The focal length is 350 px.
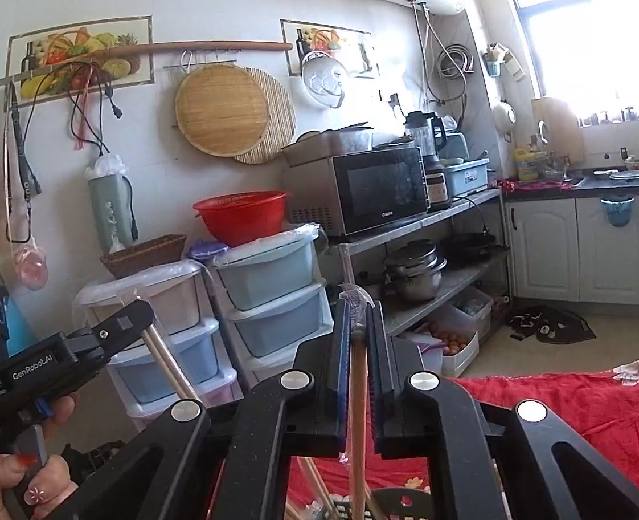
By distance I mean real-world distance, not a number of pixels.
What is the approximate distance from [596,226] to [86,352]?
1916 mm

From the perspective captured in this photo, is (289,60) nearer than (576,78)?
Yes

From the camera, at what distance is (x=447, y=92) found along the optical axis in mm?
1930

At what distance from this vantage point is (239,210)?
964 millimetres

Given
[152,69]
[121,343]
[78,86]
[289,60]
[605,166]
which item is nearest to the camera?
[121,343]

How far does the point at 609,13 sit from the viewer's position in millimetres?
1197

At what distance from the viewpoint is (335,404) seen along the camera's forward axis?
77mm

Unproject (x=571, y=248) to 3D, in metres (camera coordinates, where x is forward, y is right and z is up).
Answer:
(1.489, 1.312, 0.028)

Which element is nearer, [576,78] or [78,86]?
[78,86]

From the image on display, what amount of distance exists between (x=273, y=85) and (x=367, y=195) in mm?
621

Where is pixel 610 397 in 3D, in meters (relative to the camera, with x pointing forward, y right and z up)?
(0.385, 0.454, -0.240)

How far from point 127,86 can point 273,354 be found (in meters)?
1.022

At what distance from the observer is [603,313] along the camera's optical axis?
1.435 m

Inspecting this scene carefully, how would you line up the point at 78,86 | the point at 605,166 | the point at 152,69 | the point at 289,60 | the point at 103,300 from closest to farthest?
the point at 103,300
the point at 78,86
the point at 152,69
the point at 289,60
the point at 605,166

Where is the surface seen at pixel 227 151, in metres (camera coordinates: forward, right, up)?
(1.183, -0.336, 0.380)

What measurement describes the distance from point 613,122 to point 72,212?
8.982 feet

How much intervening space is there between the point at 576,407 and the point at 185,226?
1200 mm

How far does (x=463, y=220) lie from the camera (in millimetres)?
1991

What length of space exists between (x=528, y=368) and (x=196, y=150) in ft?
5.409

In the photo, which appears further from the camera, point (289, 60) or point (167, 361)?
point (289, 60)

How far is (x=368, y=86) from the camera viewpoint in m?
1.620

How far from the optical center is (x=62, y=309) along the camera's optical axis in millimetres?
910

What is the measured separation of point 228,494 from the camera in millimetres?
49
